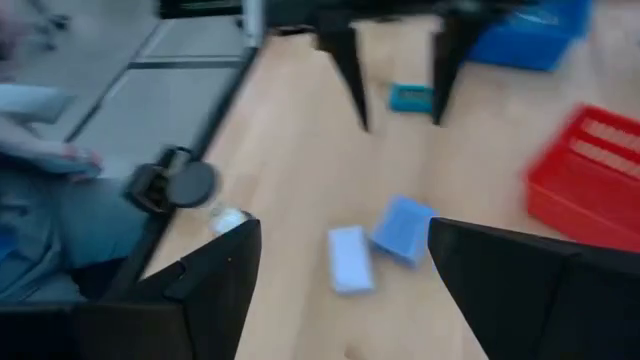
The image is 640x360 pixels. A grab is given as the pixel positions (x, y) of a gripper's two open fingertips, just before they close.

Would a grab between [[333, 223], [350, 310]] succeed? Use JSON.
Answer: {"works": true}

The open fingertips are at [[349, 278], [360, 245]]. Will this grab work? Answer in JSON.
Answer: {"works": false, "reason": "too_narrow"}

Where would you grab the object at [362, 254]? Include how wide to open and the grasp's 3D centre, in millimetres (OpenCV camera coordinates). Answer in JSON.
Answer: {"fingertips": [[328, 231], [377, 297]], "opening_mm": 83, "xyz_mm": [32, 82, 318]}

